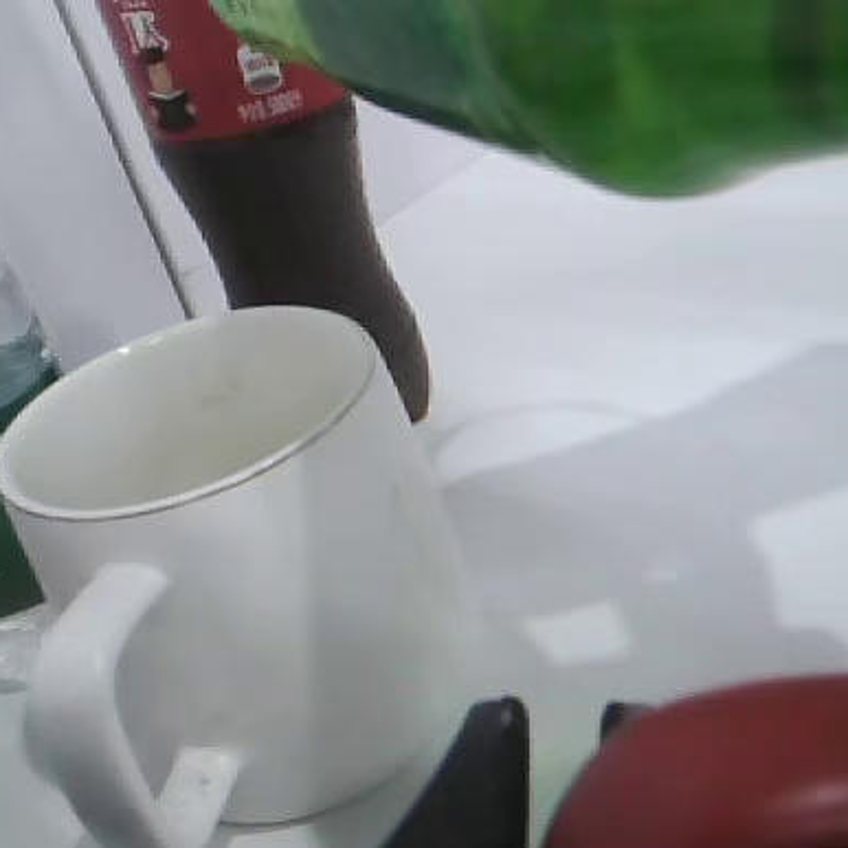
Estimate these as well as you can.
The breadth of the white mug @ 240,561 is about 0.084 metres.
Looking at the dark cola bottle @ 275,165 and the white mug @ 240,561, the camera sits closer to the white mug.
